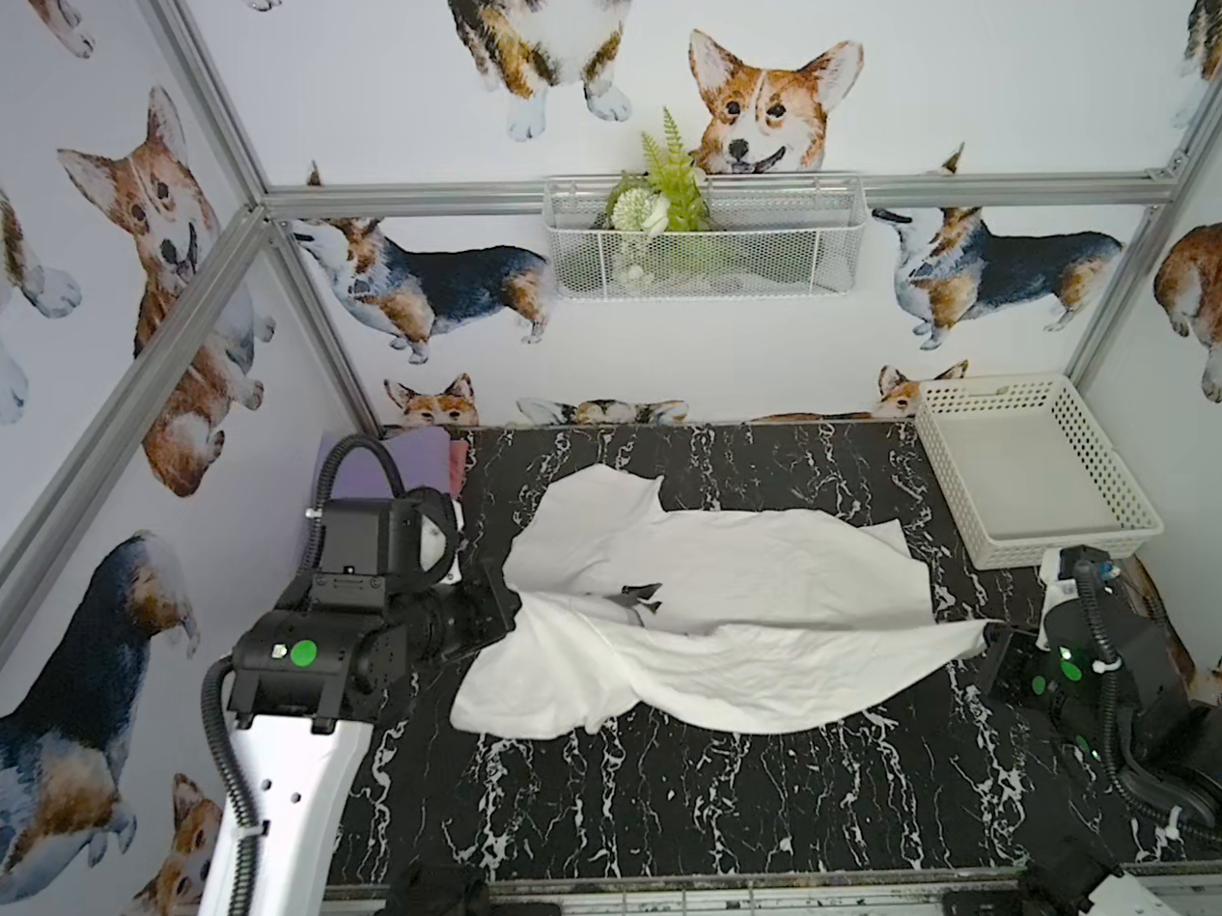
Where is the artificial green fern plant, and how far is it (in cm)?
(664, 197), 83.4 cm
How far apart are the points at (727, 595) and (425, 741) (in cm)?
44.0
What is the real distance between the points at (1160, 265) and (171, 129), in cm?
126.0
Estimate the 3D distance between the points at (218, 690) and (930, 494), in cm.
98.6
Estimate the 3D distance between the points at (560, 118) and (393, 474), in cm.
55.1
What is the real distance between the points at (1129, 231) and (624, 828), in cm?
104.7
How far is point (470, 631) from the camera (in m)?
0.591
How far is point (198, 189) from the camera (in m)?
0.839
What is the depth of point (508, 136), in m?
0.901
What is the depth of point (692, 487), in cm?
116.0
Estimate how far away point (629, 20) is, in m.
0.809
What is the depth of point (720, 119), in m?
0.898
